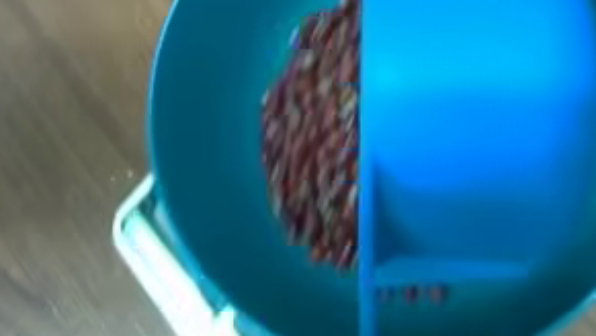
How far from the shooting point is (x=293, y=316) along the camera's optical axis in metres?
0.225

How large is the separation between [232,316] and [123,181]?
0.098 m

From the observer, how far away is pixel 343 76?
25.3 cm

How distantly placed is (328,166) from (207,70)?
2.24 inches

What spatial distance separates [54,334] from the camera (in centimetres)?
36.3

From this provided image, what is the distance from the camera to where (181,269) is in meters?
0.320

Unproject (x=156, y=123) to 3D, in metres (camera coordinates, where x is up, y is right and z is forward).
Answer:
(0.015, -0.047, 0.233)

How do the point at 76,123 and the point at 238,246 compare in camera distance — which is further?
the point at 76,123

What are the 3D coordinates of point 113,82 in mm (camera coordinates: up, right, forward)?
(45, -95, 365)

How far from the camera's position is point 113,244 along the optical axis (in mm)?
355

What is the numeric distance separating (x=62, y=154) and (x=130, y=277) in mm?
77

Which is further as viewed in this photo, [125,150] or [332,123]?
[125,150]

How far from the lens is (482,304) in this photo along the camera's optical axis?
21.6cm

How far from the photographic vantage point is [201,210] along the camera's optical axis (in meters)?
0.239

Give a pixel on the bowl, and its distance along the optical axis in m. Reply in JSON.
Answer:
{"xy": [185, 95], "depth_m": 0.244}

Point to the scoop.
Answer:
(482, 95)

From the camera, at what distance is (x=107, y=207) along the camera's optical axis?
359mm

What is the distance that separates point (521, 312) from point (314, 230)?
8.7cm

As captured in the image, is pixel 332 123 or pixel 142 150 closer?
pixel 332 123
